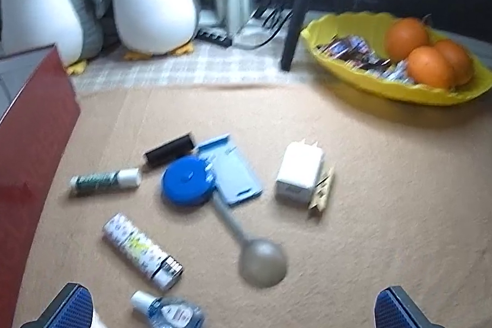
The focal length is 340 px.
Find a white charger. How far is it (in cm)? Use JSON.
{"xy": [298, 174], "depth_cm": 29.1}
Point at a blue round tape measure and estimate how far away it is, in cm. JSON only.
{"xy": [190, 178], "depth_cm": 29.8}
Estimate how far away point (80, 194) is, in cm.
30.9
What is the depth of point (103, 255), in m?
0.269
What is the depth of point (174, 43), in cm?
44.8
